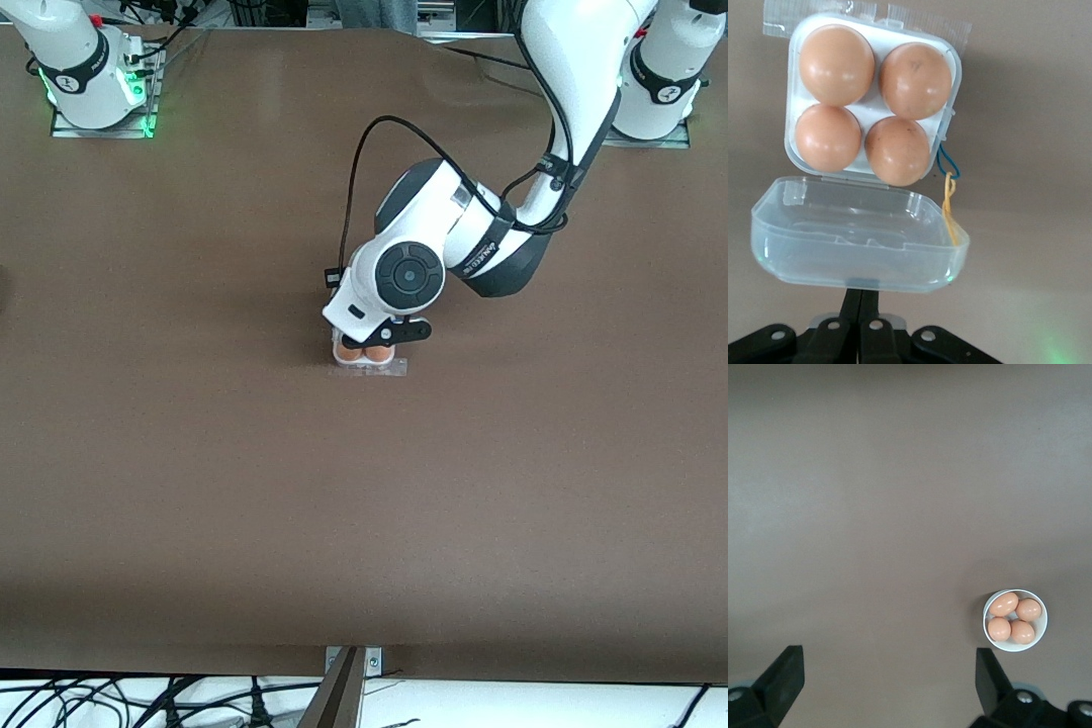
The camera sees the brown egg at (x=837, y=64) at a depth of 15.6 cm.
In the comparison between the point at (x=999, y=284) and the point at (x=935, y=99), the closer to the camera is the point at (x=935, y=99).
The estimated depth of the point at (x=943, y=113) from the camera is 21.6 cm.
Relative to the camera, the point at (x=1069, y=53) sits at a depth of 23.0 cm.
